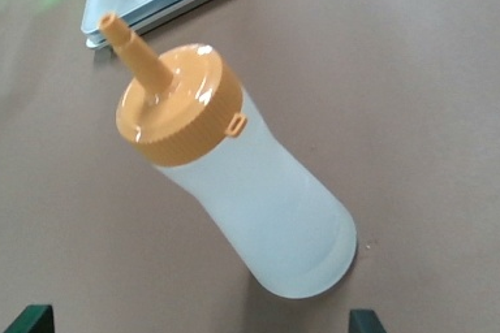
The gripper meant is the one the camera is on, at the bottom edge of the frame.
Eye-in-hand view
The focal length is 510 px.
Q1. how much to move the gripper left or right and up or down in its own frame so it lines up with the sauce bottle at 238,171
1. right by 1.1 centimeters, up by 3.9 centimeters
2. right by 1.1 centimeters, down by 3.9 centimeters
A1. 1.

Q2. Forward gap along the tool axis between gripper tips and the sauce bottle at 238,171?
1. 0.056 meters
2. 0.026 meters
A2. 1.

